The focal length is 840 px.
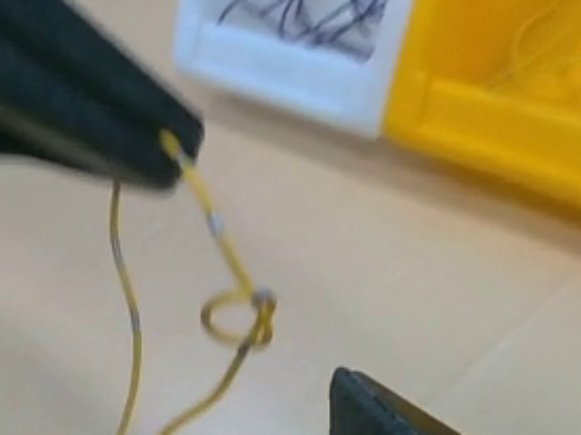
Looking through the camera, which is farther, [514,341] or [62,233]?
[62,233]

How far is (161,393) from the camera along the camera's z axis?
32.3 centimetres

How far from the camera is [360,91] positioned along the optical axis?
35.7 centimetres

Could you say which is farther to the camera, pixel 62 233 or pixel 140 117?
pixel 62 233

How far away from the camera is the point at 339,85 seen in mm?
362

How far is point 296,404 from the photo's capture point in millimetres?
310

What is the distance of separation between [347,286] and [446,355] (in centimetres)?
5.0

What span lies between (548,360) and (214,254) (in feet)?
0.462

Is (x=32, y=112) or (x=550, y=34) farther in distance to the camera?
(x=550, y=34)

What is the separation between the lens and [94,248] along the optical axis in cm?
38.4

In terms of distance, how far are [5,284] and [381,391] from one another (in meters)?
0.288

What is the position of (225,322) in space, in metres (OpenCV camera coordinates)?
(-0.027, 0.043, 0.340)

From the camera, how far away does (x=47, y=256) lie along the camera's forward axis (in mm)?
386

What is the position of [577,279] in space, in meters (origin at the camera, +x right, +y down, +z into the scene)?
(0.103, 0.024, 0.326)

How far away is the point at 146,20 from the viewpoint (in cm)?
50.1

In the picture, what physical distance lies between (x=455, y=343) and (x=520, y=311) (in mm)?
26

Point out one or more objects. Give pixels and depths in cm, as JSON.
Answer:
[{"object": "white bin", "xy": [277, 60], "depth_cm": 37.7}]

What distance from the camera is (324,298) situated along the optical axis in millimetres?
340
